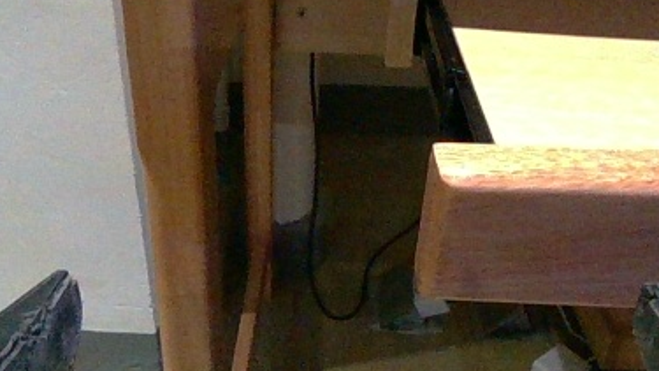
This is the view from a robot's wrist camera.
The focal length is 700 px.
The side-to-side move that centers the gripper on the table leg seen at (174, 234) is 8 centimetres left.
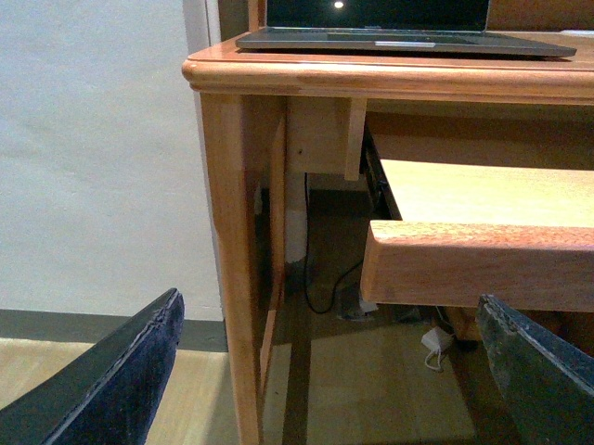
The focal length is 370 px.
The side-to-side move that centers the gripper on the desk leg seen at (237, 269) is 8 centimetres left.
